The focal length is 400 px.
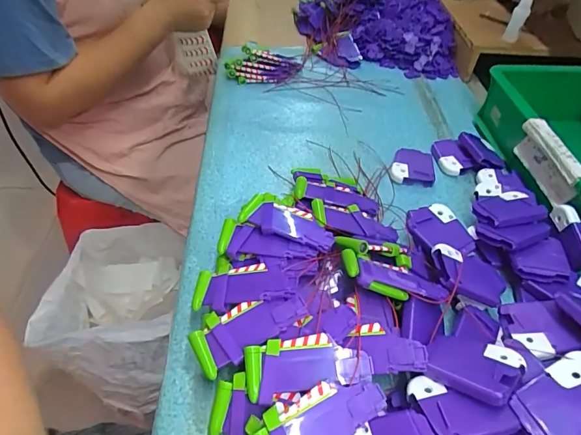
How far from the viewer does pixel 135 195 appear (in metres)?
0.739

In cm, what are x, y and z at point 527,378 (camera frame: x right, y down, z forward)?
(16.5, 11.2, 27.9)

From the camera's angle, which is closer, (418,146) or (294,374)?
(294,374)

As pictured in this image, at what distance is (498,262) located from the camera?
0.398m

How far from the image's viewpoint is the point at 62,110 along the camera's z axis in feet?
2.070

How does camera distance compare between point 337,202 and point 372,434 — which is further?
point 337,202

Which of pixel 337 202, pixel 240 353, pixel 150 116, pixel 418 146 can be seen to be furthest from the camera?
pixel 150 116

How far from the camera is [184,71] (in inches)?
31.51

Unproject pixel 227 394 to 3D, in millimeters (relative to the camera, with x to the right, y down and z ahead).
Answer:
(-45, 128, 290)

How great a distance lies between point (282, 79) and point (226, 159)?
19.9 centimetres

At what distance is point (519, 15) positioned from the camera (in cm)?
59.6

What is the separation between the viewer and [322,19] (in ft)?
2.356

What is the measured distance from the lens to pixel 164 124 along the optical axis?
0.760 meters

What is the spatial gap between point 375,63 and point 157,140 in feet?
1.348

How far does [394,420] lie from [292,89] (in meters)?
0.488

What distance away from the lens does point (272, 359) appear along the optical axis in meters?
0.291

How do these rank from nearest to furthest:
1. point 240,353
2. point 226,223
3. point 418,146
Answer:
1. point 240,353
2. point 226,223
3. point 418,146

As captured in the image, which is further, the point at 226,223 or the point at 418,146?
the point at 418,146

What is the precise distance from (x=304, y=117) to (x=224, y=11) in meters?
0.291

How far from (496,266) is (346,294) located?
161mm

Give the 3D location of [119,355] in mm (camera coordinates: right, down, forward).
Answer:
(-293, 236, 688)

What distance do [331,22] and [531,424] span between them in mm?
643

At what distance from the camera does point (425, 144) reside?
517 mm
